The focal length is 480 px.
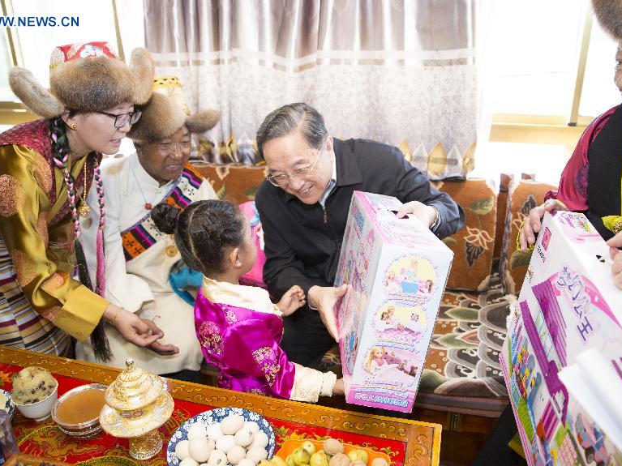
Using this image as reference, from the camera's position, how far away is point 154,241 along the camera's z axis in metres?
2.13

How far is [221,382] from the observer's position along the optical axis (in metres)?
1.53

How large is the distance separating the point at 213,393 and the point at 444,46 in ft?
6.23

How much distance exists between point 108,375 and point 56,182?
74 cm

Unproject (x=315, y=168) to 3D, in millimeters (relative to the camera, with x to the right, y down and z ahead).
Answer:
(14, -211, 1578)

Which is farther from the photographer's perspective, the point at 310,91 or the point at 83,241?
the point at 310,91

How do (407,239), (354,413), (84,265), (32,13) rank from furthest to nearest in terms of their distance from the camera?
(32,13) > (84,265) > (354,413) > (407,239)

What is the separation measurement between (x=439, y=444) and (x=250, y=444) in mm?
458

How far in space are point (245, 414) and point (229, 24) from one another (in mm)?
2047

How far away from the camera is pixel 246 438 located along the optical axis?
114 cm

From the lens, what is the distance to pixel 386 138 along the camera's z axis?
2531 mm

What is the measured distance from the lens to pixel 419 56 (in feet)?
7.76

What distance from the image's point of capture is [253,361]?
1.38m

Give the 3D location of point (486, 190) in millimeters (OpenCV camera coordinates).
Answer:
(840, -206, 2281)

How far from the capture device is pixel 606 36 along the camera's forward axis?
1.20m

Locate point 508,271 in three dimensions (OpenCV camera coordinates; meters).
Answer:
(0.92, 0.18, 2.22)

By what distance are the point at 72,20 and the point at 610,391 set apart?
11.3 feet

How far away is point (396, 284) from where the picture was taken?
1002 millimetres

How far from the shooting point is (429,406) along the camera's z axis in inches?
69.3

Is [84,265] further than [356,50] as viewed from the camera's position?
No

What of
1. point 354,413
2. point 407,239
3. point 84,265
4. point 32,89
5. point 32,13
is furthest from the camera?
point 32,13

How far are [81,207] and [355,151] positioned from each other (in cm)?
109

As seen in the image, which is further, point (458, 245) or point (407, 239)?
point (458, 245)
